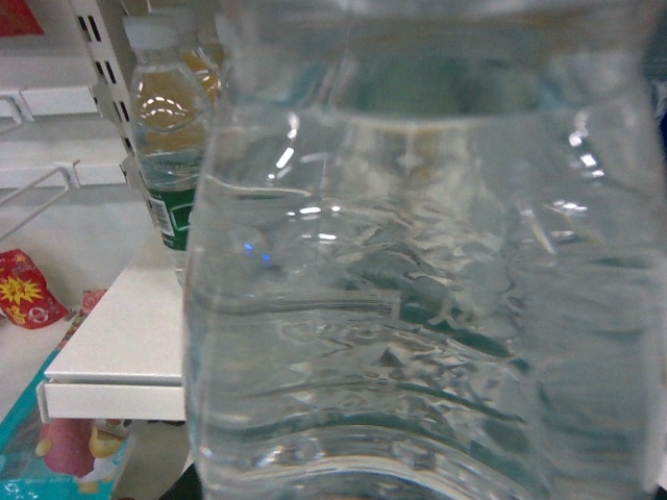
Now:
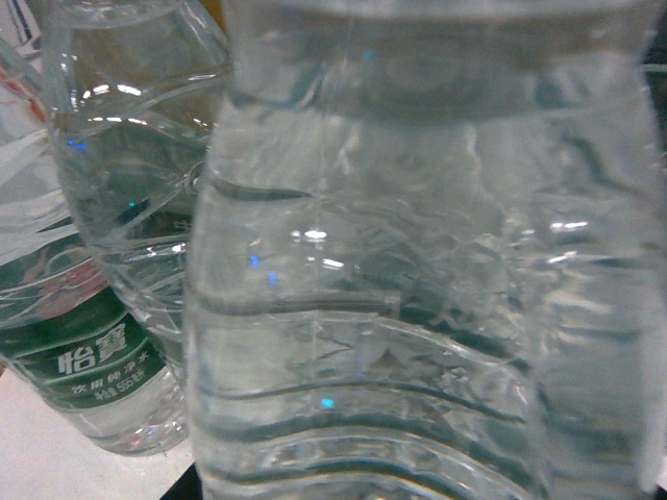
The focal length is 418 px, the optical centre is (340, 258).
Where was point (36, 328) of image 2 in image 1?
[183, 196]
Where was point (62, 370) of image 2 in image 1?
[187, 223]
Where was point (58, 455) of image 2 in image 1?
[160, 305]
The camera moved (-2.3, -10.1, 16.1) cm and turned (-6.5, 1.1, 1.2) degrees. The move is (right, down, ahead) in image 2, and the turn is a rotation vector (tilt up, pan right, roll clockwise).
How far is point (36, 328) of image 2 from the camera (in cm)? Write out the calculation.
In image 1: (183, 196)
Lens distortion: small
Without the rotation = (183, 196) rotated by (6.5, -1.1, -1.2) degrees = (168, 149)
Disparity in y = 149 - 328 = -179 px
Pixels from centre = 149 - 258 = -109 px
Depth = (focal length × move down - pixels from centre × move ahead) / disparity = (418 × (-10.1) - (-109) × 16.1) / (-179) = (-4221.8 - (-1754.9)) / (-179) = -2466.9 / (-179) = 13.8 cm
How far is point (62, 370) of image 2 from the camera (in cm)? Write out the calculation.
In image 1: (187, 223)
Lens distortion: small
Without the rotation = (187, 223) rotated by (6.5, -1.1, -1.2) degrees = (174, 178)
Disparity in y = 178 - 370 = -192 px
Pixels from centre = 178 - 258 = -80 px
Depth = (focal length × move down - pixels from centre × move ahead) / disparity = (418 × (-10.1) - (-80) × 16.1) / (-192) = (-4221.8 - (-1288)) / (-192) = -2933.8 / (-192) = 15.3 cm
